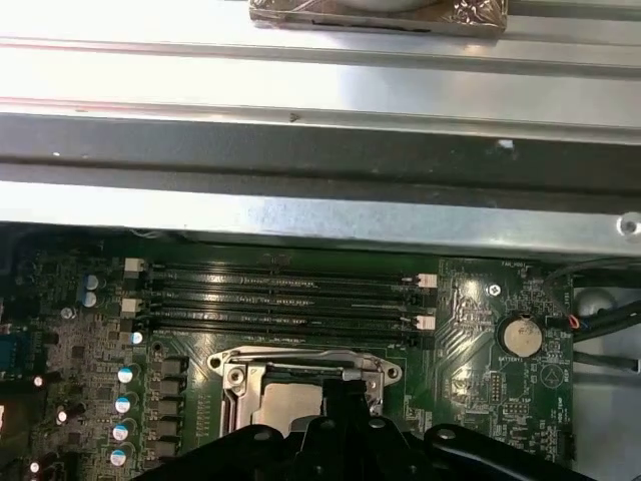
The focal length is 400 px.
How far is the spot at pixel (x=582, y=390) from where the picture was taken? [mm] Roughly 223 millimeters.
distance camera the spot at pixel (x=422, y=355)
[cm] Roughly 21.0 centimeters.
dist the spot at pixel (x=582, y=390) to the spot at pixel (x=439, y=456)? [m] Roughly 0.169 meters.
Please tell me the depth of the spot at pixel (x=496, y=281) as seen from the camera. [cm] Roughly 21.3 centimeters.
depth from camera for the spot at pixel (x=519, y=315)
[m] Roughly 0.207 meters.
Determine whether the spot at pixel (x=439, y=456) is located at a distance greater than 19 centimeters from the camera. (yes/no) No.
